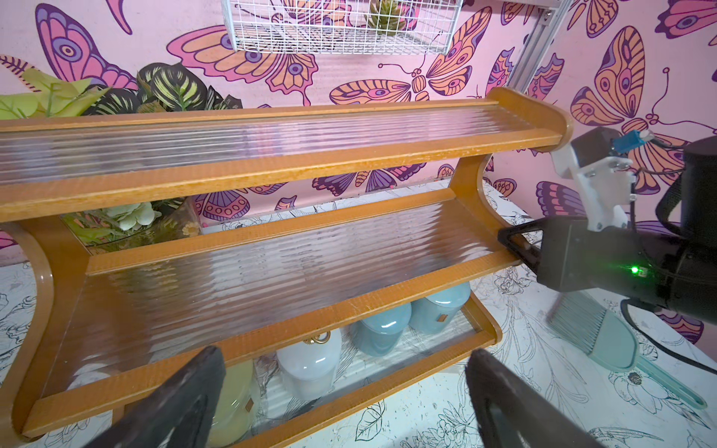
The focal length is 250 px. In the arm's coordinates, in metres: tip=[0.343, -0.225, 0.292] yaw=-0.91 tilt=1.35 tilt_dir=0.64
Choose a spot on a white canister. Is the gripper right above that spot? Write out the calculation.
White canister: pixel (310, 360)
Going straight down, the gripper lands at: (327, 445)
Gap right in the image ≈ -0.020 m
Gap up in the image ≈ 0.075 m
Image right, in the arm's axes = (cos(yaw), sin(yaw)) = (cos(-0.91), sin(-0.91)) = (0.614, -0.790)
Image up, in the arm's axes = (-sin(yaw), cos(yaw)) = (0.790, 0.614)
Move = gap right · image right + gap up · image up = -0.020 · (0.614, -0.790) + 0.075 · (0.790, 0.614) = (0.047, 0.062) m
Target = tip + move = (0.343, -0.225) + (0.047, 0.062) = (0.390, -0.163) m
Distance to move = √(0.047² + 0.062²) = 0.078 m
Lined up (within 0.02 m)? 0.078 ≥ 0.02, so no
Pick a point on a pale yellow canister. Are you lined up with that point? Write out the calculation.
Pale yellow canister: pixel (232, 403)
Going straight down, the gripper lands at: (327, 445)
Gap right in the image ≈ -0.087 m
Gap up in the image ≈ 0.036 m
Image right, in the arm's axes = (cos(yaw), sin(yaw)) = (cos(-0.91), sin(-0.91)) = (0.614, -0.790)
Image up, in the arm's axes = (-sin(yaw), cos(yaw)) = (0.790, 0.614)
Move = gap right · image right + gap up · image up = -0.087 · (0.614, -0.790) + 0.036 · (0.790, 0.614) = (-0.025, 0.091) m
Target = tip + move = (0.343, -0.225) + (-0.025, 0.091) = (0.318, -0.134) m
Distance to move = √((-0.025)² + 0.091²) = 0.094 m
Lined up (within 0.02 m)? 0.094 ≥ 0.02, so no
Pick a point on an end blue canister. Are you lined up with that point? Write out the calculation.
End blue canister: pixel (438, 306)
Going straight down, the gripper lands at: (327, 445)
Gap right in the image ≈ 0.143 m
Gap up in the image ≈ 0.146 m
Image right, in the arm's axes = (cos(yaw), sin(yaw)) = (cos(-0.91), sin(-0.91)) = (0.614, -0.790)
Image up, in the arm's axes = (-sin(yaw), cos(yaw)) = (0.790, 0.614)
Move = gap right · image right + gap up · image up = 0.143 · (0.614, -0.790) + 0.146 · (0.790, 0.614) = (0.203, -0.023) m
Target = tip + move = (0.343, -0.225) + (0.203, -0.023) = (0.546, -0.248) m
Distance to move = √(0.203² + (-0.023)²) = 0.204 m
Lined up (within 0.02 m)? 0.204 ≥ 0.02, so no
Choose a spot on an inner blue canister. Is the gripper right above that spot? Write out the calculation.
Inner blue canister: pixel (382, 330)
Going straight down, the gripper lands at: (327, 445)
Gap right in the image ≈ 0.064 m
Gap up in the image ≈ 0.115 m
Image right, in the arm's axes = (cos(yaw), sin(yaw)) = (cos(-0.91), sin(-0.91)) = (0.614, -0.790)
Image up, in the arm's axes = (-sin(yaw), cos(yaw)) = (0.790, 0.614)
Move = gap right · image right + gap up · image up = 0.064 · (0.614, -0.790) + 0.115 · (0.790, 0.614) = (0.130, 0.020) m
Target = tip + move = (0.343, -0.225) + (0.130, 0.020) = (0.473, -0.205) m
Distance to move = √(0.130² + 0.020²) = 0.132 m
Lined up (within 0.02 m)? 0.132 ≥ 0.02, so no
